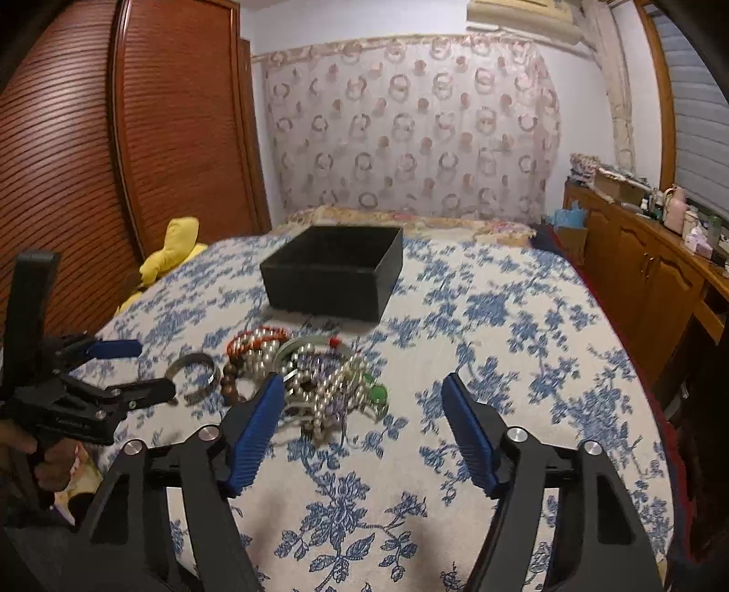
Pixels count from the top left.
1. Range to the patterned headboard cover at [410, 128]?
approximately 175.8cm
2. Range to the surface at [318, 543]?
approximately 11.3cm
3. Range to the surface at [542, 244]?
approximately 107.7cm
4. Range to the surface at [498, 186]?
approximately 181.4cm
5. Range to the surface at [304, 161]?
approximately 206.5cm
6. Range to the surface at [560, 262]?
approximately 36.2cm
